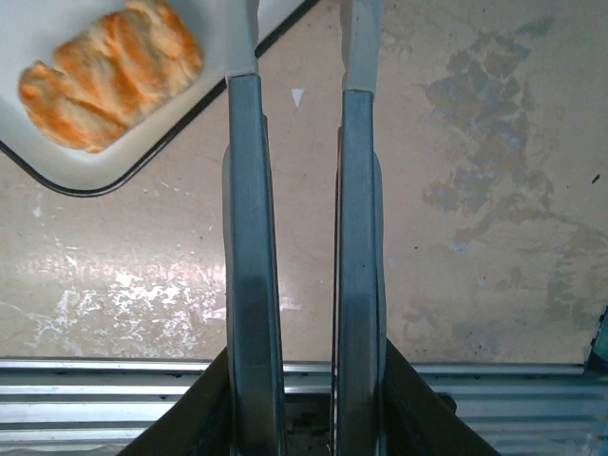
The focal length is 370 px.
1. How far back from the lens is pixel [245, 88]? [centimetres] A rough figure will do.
About 8 centimetres.
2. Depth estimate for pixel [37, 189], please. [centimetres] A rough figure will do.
The camera is 28 centimetres from pixel [37, 189].
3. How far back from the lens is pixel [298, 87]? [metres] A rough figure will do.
Roughly 0.28 metres.
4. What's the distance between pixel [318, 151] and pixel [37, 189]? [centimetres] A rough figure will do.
Around 21 centimetres, point to point.
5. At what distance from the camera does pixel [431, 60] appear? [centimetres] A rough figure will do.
29 centimetres or so.
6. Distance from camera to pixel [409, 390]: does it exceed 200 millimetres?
Nope
